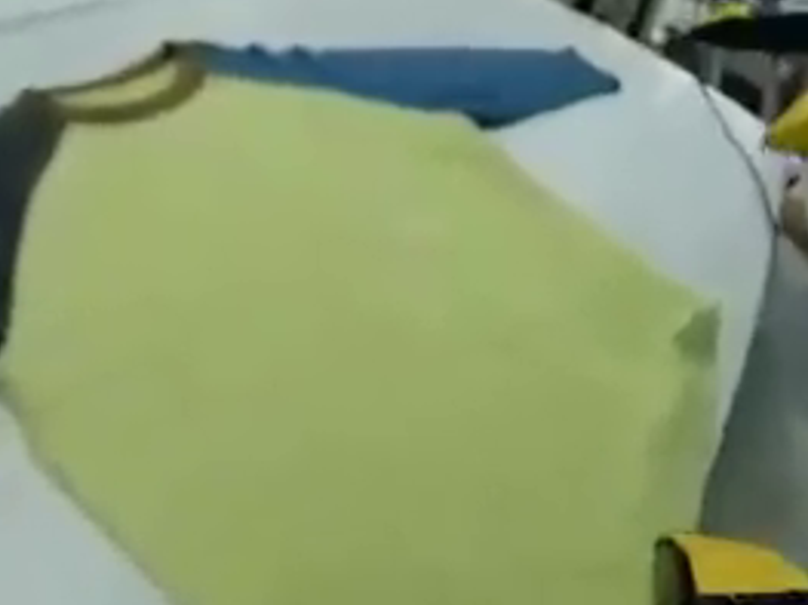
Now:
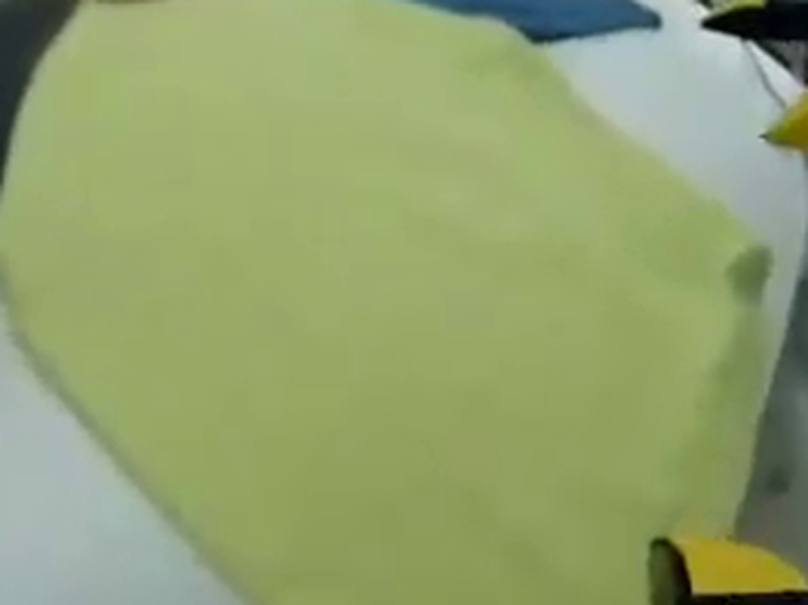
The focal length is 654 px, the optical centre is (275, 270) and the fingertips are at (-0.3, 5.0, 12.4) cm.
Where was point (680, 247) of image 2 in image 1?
[629, 320]
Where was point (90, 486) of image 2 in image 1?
[104, 578]
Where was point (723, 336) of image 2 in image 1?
[671, 401]
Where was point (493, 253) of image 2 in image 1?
[447, 347]
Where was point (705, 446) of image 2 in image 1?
[654, 505]
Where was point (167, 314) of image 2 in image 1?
[161, 426]
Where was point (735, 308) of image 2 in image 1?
[683, 372]
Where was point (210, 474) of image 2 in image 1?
[204, 564]
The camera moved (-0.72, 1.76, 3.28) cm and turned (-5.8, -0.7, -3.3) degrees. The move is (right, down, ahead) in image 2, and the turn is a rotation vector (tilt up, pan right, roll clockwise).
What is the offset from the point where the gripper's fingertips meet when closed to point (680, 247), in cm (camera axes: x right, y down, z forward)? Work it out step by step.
In image 1: (629, 320)
Lens distortion: too large to triangulate
Estimated depth ≈ 27.9 cm
Right of the camera ≈ 20.0 cm
Down from the camera ≈ -1.2 cm
From the fingertips = (right, down, depth) - fingertips = (20.0, -1.2, 27.9) - (-0.3, 5.0, 12.4) = (20.3, -6.2, 15.5) cm
Would the fingertips close on that exact spot? no
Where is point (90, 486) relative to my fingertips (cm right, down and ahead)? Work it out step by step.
In image 1: (104, 578)
Lens distortion: too large to triangulate
Estimated depth ≈ 16.4 cm
Right of the camera ≈ -5.0 cm
Down from the camera ≈ 5.8 cm
From the fingertips = (right, down, depth) - fingertips = (-5.0, 5.8, 16.4) - (-0.3, 5.0, 12.4) = (-4.7, 0.8, 4.0) cm
Would the fingertips close on that exact spot? no
